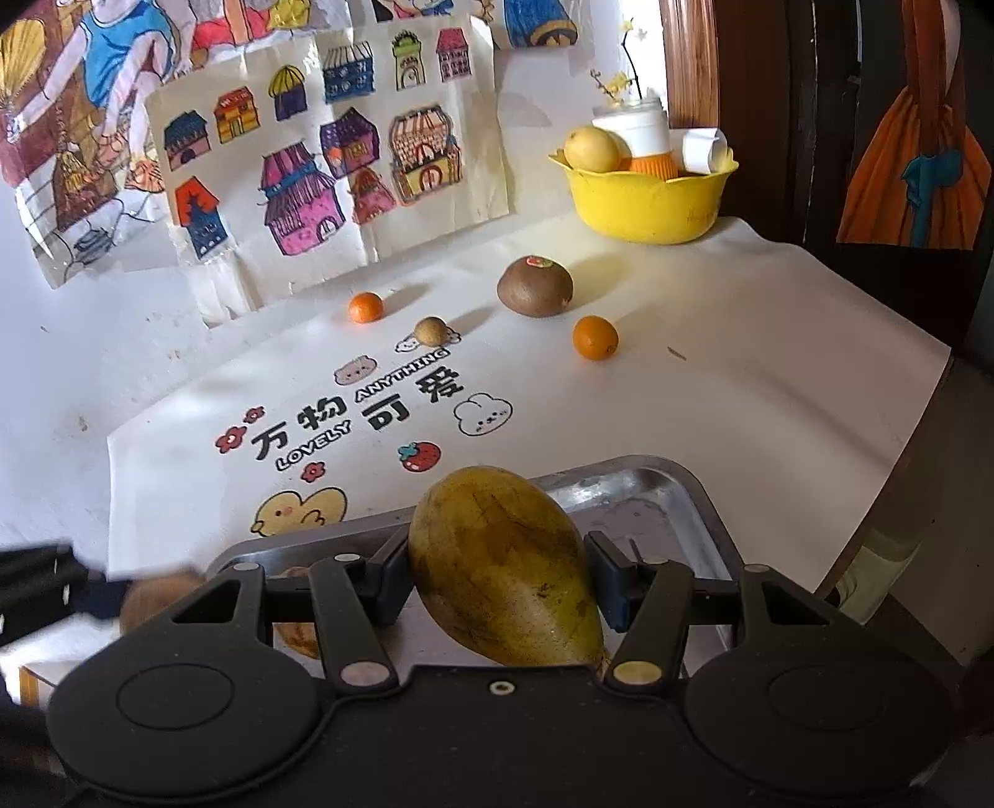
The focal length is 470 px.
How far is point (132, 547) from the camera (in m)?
0.28
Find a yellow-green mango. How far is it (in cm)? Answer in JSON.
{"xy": [504, 566], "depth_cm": 10.5}
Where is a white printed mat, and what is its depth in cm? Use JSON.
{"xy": [746, 373], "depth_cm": 31.5}
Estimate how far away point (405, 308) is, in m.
0.45
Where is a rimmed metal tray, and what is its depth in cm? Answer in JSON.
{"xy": [628, 498], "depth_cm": 25.3}
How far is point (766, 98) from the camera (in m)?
0.44
